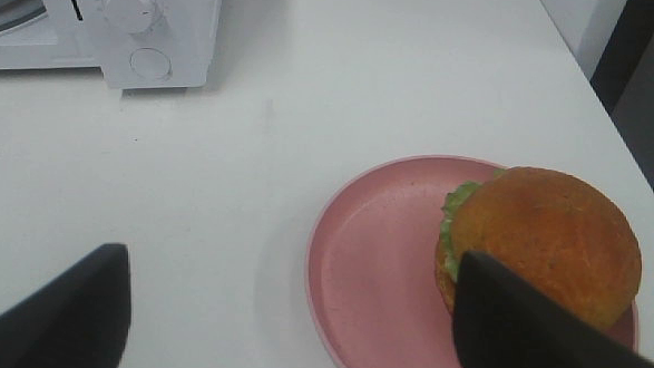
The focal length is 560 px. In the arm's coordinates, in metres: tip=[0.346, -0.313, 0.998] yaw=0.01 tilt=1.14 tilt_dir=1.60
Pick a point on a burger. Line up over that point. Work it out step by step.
Burger: pixel (548, 241)
Spot straight below the gripper: below the image
Gap right in the image ≈ 0.133 m
Gap up in the image ≈ 0.109 m
Image right, in the arm's axes = (cos(yaw), sin(yaw)) = (cos(0.01), sin(0.01)) = (1.000, 0.010)
Image up, in the arm's axes = (-sin(yaw), cos(yaw)) = (-0.010, 1.000)
Move = gap right × image right + gap up × image up = 0.133 × (1.000, 0.010) + 0.109 × (-0.010, 1.000) = (0.132, 0.110) m
Goal = tip + move = (0.346, -0.313) + (0.132, 0.110) = (0.478, -0.203) m
Length of the move = √(0.132² + 0.110²) = 0.172 m
Lined up already (within 0.02 m)? 0.172 ≥ 0.02, so no
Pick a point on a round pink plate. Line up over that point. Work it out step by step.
Round pink plate: pixel (376, 274)
Spot straight below the gripper: below the image
Gap right in the image ≈ 0.053 m
Gap up in the image ≈ 0.147 m
Image right, in the arm's axes = (cos(yaw), sin(yaw)) = (cos(0.01), sin(0.01)) = (1.000, 0.010)
Image up, in the arm's axes = (-sin(yaw), cos(yaw)) = (-0.010, 1.000)
Move = gap right × image right + gap up × image up = 0.053 × (1.000, 0.010) + 0.147 × (-0.010, 1.000) = (0.052, 0.148) m
Goal = tip + move = (0.346, -0.313) + (0.052, 0.148) = (0.398, -0.165) m
Length of the move = √(0.052² + 0.148²) = 0.157 m
Lined up already (within 0.02 m)? 0.157 ≥ 0.02, so no
